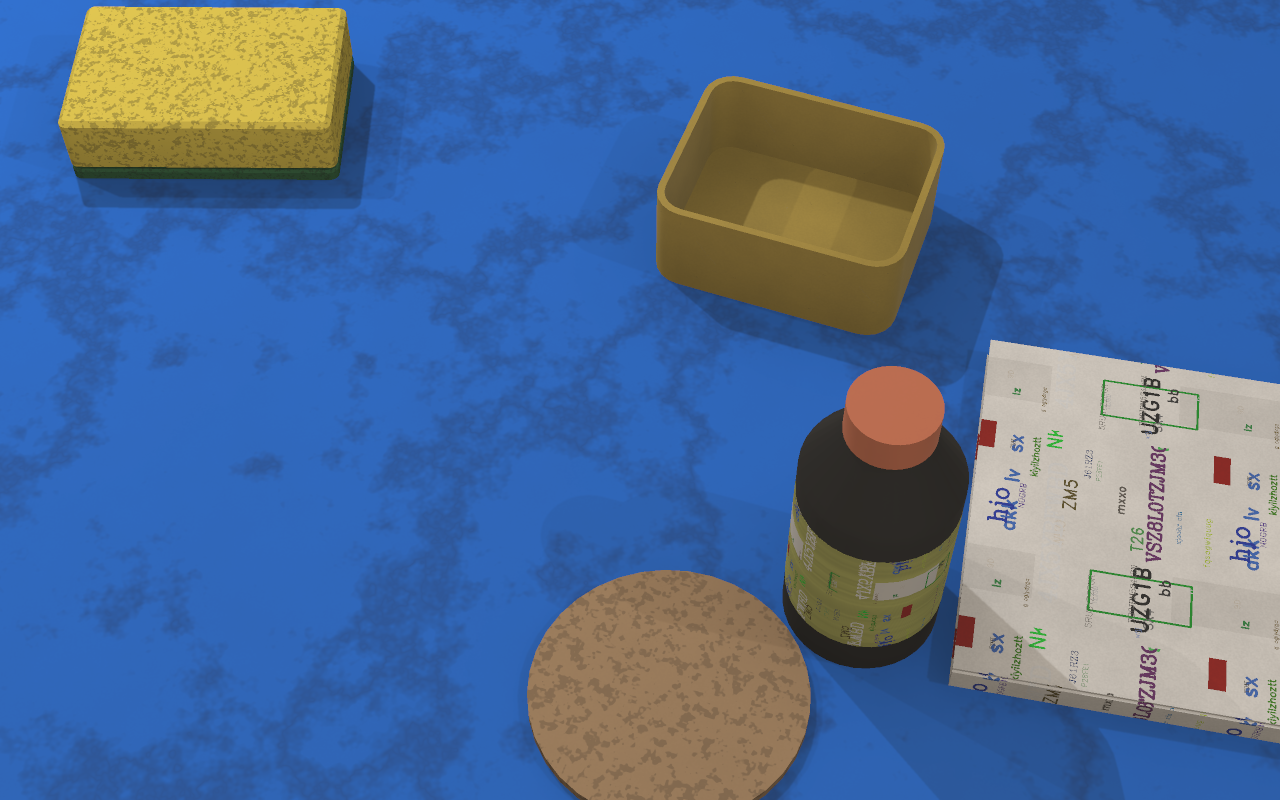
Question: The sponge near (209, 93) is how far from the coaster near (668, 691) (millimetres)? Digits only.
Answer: 317

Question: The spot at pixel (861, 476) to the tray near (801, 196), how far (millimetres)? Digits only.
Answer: 224

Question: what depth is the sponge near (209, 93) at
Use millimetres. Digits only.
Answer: 782

